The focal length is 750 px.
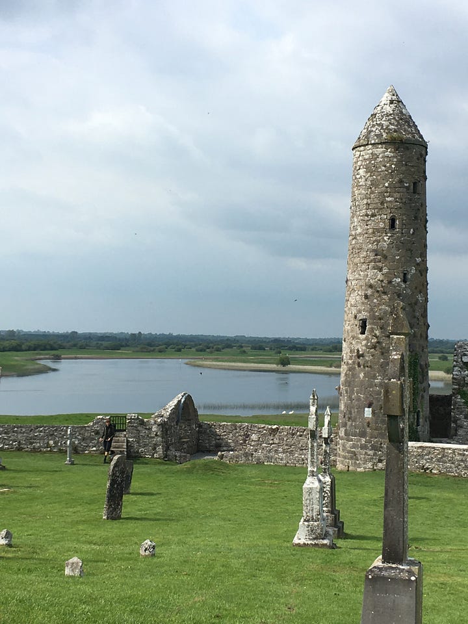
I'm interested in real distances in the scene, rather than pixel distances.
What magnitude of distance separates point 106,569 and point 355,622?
413 centimetres

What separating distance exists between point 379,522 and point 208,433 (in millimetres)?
15569

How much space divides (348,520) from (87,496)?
23.7 ft

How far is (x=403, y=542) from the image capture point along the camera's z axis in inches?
314

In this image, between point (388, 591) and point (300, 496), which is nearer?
point (388, 591)

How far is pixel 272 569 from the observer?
12172 millimetres

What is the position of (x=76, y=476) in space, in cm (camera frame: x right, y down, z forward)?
(-515, 536, 2445)

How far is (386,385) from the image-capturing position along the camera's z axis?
820 centimetres

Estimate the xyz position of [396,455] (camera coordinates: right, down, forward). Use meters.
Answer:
(1.77, 1.56, 8.16)

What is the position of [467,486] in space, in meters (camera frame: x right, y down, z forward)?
(7.63, 5.70, 24.42)

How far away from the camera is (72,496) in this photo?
67.9 feet

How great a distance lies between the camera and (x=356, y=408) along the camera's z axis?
28.3 meters

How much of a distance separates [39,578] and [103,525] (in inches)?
221

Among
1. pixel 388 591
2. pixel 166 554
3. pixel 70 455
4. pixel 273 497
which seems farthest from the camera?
pixel 70 455

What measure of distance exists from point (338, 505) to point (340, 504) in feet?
0.96

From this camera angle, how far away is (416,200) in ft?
92.4

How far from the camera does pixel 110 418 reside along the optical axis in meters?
32.2

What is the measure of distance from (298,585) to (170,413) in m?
19.3

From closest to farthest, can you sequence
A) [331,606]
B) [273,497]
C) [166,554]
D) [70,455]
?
[331,606] < [166,554] < [273,497] < [70,455]

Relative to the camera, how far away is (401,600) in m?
7.63

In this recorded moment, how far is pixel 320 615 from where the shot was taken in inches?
392

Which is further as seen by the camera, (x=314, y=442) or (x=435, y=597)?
(x=314, y=442)

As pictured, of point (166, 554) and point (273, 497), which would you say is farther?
point (273, 497)
